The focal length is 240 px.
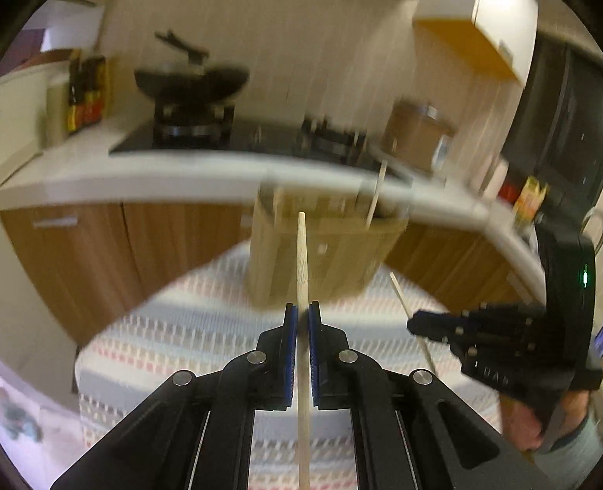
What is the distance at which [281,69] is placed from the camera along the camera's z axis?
0.714 m

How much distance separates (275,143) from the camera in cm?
52.9

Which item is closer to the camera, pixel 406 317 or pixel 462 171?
pixel 406 317

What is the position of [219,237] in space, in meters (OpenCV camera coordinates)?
(-0.154, -0.015, 0.433)

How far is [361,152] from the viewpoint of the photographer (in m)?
0.681

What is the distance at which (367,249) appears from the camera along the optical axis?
0.911 ft

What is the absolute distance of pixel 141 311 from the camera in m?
0.252

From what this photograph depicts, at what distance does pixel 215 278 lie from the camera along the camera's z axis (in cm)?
32.6

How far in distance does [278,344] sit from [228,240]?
1.233 ft

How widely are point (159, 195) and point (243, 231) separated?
0.557 ft

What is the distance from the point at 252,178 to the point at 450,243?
2.235ft

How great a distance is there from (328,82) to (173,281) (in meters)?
0.882

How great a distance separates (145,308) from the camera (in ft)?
0.842

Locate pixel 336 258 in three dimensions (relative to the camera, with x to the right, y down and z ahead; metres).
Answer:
(0.040, 0.015, 0.267)

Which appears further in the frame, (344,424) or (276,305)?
(276,305)

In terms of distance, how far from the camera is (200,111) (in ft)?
1.634

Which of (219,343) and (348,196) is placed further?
(348,196)

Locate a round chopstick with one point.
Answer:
[302, 258]
